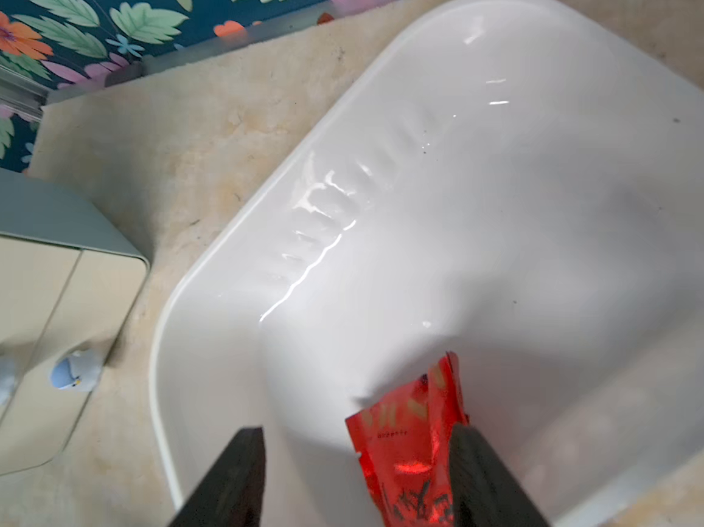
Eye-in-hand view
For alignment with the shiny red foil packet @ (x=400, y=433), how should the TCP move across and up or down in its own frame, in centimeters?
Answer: 2.5cm right / 6.4cm down
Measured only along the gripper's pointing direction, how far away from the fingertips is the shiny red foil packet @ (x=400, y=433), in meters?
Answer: 0.054m
